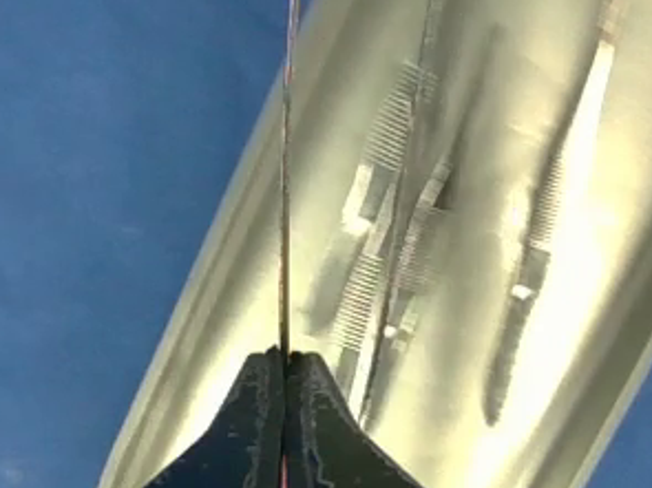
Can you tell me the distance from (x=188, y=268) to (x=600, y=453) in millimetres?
101

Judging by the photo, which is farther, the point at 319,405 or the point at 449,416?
the point at 449,416

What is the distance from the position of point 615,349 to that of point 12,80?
0.485 ft

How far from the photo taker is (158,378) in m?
0.221

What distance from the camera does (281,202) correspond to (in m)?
0.214

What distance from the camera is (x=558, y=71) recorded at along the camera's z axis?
0.670 feet

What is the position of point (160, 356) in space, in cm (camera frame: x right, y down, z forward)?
(-3.9, 2.6, 22.1)

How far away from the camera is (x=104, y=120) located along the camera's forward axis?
21.6cm

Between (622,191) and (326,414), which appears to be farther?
(622,191)

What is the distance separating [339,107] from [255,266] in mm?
41

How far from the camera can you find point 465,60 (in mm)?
206

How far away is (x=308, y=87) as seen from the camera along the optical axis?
0.688ft

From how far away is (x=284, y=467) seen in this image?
0.098 metres

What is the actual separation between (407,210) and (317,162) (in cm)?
2.3

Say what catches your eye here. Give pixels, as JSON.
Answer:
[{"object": "thin silver instrument", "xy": [284, 239]}]

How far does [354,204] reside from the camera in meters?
0.213

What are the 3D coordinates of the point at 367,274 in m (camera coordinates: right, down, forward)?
(0.009, 0.007, 0.215)

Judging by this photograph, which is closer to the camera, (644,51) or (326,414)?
(326,414)
